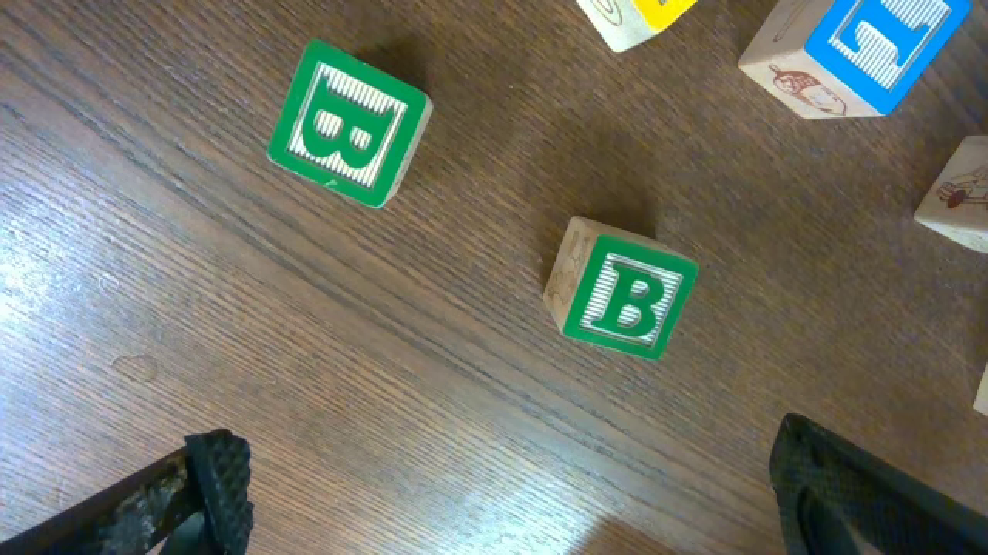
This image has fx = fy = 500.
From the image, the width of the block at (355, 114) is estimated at 3 centimeters.
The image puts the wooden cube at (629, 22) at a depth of 13 centimeters.
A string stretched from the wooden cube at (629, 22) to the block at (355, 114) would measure 7 centimeters.
